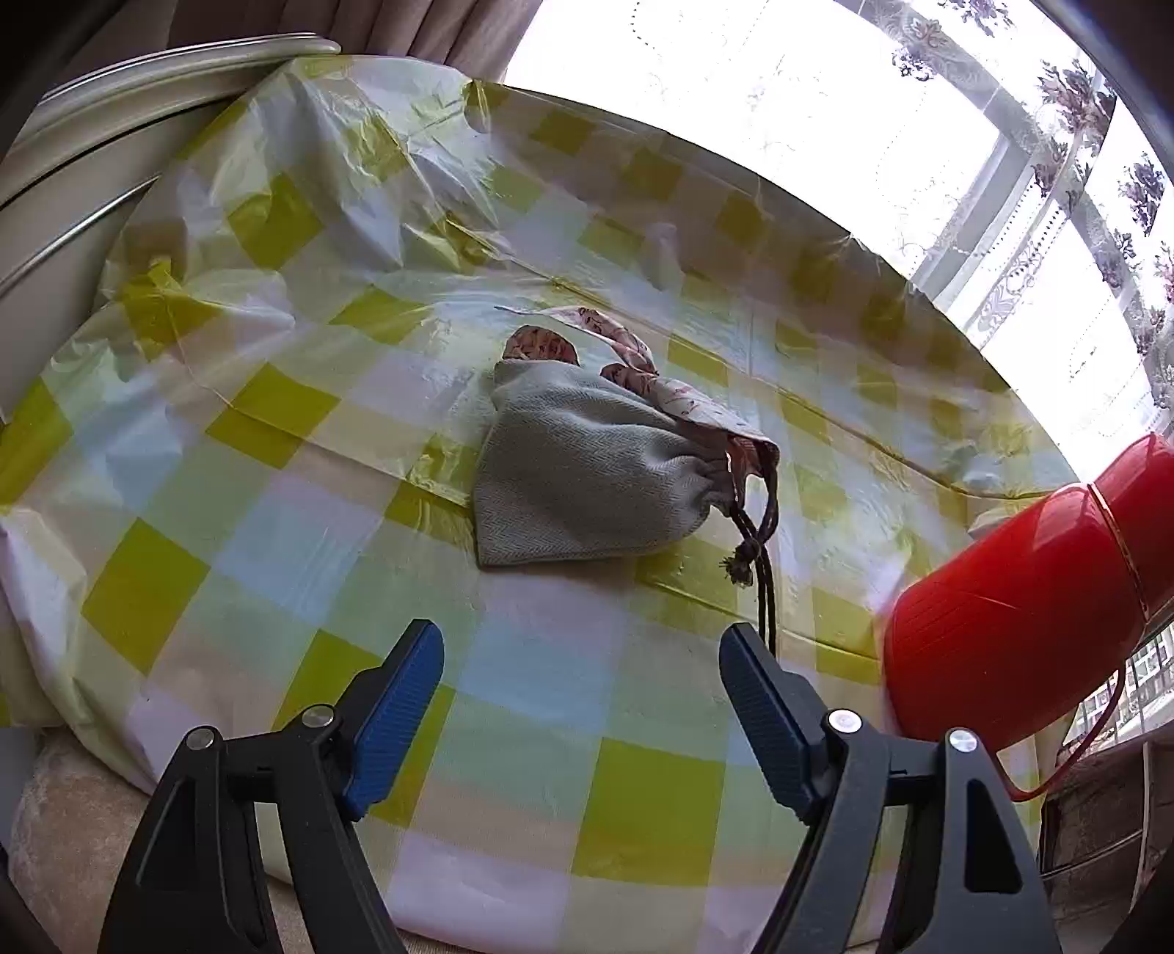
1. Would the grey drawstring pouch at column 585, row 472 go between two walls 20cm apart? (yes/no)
yes
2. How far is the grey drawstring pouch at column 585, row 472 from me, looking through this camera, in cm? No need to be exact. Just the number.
18
